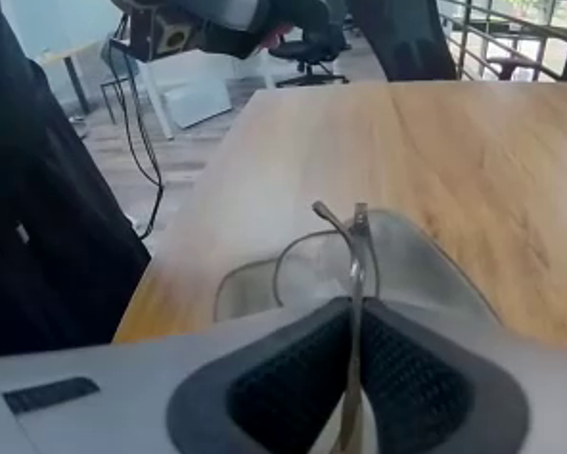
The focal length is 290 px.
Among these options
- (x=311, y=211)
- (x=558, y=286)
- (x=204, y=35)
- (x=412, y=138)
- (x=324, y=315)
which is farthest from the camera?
(x=412, y=138)

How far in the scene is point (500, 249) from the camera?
0.21m

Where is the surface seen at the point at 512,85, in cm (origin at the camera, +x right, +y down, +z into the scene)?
(43.1, -25.9, 39.5)

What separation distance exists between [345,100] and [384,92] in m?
0.07

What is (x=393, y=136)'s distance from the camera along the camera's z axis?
1.156 ft

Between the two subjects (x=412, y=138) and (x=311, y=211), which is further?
(x=412, y=138)

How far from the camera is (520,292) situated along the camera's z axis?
0.18 m

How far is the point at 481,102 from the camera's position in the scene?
374 millimetres

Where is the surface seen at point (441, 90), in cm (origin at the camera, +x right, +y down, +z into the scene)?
(27.5, -23.6, 42.1)

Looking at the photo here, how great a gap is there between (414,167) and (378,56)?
885 mm

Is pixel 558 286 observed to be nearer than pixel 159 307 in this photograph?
Yes

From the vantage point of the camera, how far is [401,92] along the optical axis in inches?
17.36

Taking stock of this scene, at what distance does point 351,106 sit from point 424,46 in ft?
2.90

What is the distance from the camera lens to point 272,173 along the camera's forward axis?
348mm

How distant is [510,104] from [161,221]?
5.566 ft

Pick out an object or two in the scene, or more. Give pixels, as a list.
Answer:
- glasses case (420, 253)

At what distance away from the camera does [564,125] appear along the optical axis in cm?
28.7

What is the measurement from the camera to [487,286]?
19.4cm
